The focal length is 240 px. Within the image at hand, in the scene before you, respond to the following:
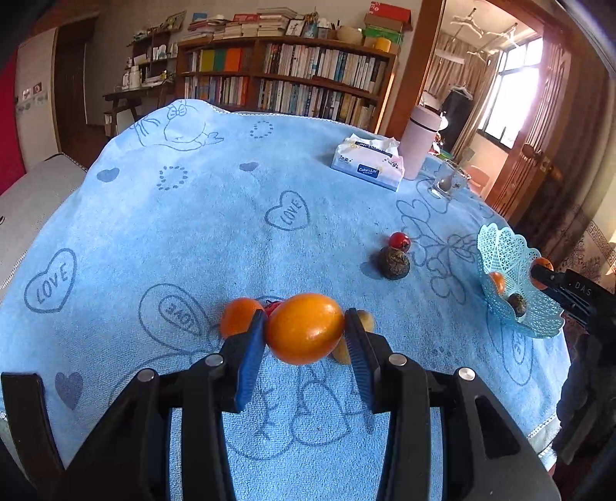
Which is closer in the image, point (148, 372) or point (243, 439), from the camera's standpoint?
point (148, 372)

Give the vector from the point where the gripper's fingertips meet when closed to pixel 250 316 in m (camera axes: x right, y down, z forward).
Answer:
(-0.039, 0.010, 0.031)

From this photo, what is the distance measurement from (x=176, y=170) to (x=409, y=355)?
0.39 meters

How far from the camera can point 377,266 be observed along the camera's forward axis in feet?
0.88

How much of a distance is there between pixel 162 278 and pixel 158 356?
3.19 inches

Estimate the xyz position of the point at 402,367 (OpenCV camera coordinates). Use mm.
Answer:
(32, 38, 68)

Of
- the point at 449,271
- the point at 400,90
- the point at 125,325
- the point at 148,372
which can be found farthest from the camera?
the point at 400,90

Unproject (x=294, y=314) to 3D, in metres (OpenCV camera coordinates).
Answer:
(-0.005, 0.028, 0.107)

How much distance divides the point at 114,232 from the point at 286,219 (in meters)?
0.21

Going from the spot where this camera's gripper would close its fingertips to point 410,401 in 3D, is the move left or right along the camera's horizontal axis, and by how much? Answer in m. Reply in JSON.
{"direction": "right", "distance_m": 0.030}

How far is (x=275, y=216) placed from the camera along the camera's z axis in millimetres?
290

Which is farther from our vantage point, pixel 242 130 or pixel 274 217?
pixel 242 130

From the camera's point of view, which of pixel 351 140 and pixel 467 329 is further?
pixel 351 140

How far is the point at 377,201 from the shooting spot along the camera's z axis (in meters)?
0.36

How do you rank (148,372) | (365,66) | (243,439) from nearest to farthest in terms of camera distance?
(148,372), (243,439), (365,66)

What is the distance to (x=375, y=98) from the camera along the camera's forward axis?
1.00m

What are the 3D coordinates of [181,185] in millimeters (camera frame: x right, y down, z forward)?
(-177, -97, 294)

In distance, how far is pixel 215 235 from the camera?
0.25 metres

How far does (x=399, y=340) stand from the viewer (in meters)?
0.21

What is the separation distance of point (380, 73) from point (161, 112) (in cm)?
113.9

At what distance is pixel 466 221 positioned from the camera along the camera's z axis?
0.39 meters

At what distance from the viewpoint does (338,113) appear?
3.882 feet

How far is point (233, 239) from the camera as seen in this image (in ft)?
0.83

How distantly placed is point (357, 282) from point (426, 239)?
15.6 cm

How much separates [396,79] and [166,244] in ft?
4.82

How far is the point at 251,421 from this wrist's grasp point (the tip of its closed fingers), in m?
0.09

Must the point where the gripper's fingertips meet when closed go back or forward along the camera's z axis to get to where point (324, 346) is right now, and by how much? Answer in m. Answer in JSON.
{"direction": "back", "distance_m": 0.022}
